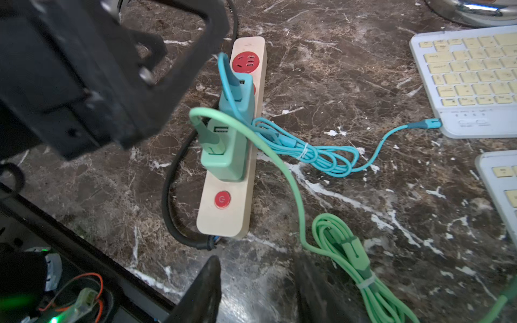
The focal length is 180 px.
If objects are stored in an array ordered by image column, with index 0 at the left, which gets index 0: the blue plug at (425, 123) or the green charger at (224, 150)?

the green charger

Would the blue plug at (425, 123) take up less of the picture if it were relocated to the green charger at (224, 150)'s position?

no

For someone facing the camera, would it be right to tell them the blue plug at (425, 123) is on their left compared to the green charger at (224, 150)?

yes

A rope from the camera is just long enough to reach the green charger at (224, 150). Would it reach the blue plug at (425, 123) too?

no

